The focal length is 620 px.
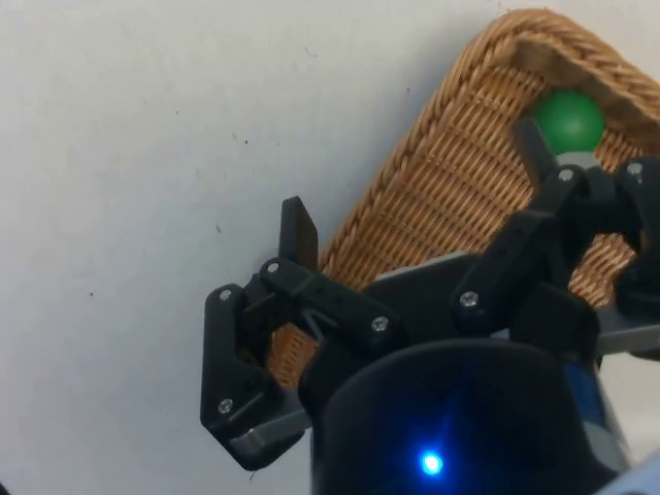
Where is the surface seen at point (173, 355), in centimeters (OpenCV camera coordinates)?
(-12.4, 7.6, 49.4)

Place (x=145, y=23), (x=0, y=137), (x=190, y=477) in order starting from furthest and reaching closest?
(x=190, y=477), (x=0, y=137), (x=145, y=23)

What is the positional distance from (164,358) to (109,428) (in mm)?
94

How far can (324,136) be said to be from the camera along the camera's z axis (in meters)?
0.402

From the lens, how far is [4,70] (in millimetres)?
386

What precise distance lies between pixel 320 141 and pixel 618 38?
18.5 centimetres

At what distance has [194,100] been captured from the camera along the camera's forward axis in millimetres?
392

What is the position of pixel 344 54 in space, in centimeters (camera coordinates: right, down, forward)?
(0.8, -12.2, 37.6)

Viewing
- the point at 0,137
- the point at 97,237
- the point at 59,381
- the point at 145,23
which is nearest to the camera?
the point at 145,23

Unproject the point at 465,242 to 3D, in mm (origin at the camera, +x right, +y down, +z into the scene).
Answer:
(90, -11, 421)

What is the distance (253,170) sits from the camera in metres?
0.415

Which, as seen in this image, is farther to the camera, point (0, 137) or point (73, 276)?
point (73, 276)

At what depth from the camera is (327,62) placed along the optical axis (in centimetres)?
37.9

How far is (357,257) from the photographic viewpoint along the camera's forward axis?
1.411 ft

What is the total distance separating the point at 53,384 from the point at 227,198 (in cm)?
22.7

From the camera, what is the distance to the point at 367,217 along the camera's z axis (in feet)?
1.170

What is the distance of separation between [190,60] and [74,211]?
0.449ft

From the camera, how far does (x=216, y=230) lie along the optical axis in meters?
0.438

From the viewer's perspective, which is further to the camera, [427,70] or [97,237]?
[97,237]

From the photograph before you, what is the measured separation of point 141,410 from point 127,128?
9.60 inches

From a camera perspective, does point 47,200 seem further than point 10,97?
Yes

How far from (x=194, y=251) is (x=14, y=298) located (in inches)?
5.65

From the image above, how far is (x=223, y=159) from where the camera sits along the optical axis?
41.1 cm
